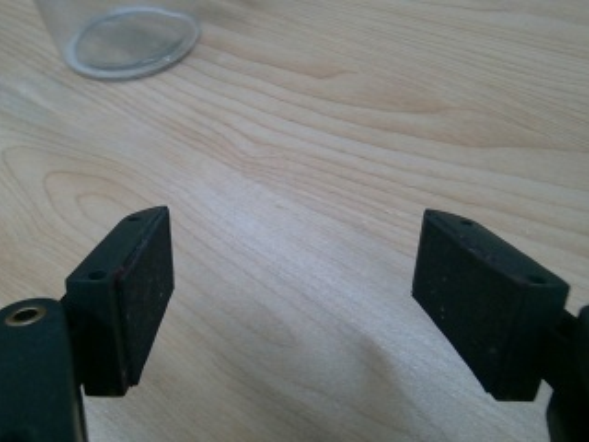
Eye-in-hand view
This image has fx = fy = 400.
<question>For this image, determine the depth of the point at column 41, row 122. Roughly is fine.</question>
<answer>It's 7 in away.</answer>
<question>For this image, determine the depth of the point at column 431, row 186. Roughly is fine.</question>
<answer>It's 6 in away.</answer>
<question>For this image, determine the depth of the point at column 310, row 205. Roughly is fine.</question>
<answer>It's 6 in away.</answer>
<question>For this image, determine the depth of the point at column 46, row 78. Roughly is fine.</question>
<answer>It's 8 in away.</answer>
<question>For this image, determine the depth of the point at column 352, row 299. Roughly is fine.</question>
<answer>It's 5 in away.</answer>
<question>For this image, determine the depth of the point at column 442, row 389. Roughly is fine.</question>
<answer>It's 5 in away.</answer>
